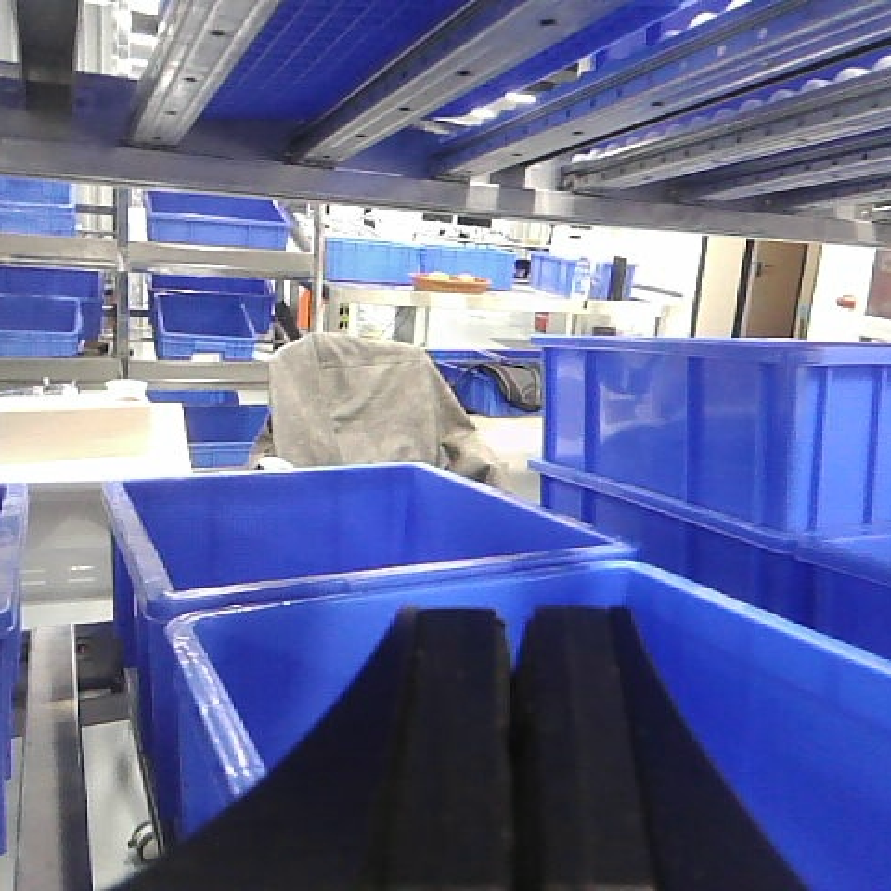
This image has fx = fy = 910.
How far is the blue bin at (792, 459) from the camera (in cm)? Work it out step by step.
True size ≈ 15.4 cm
Edge pixels: (790, 530), (796, 342)
Apparent size = √((796 − 790)² + (530 − 342)²) = 188 px
Distance from the camera = focal length × true size ÷ apparent size = 910 × 15.4 ÷ 188 = 74.5 cm
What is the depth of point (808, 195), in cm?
111.3
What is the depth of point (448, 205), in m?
0.993
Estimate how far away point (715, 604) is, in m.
0.561
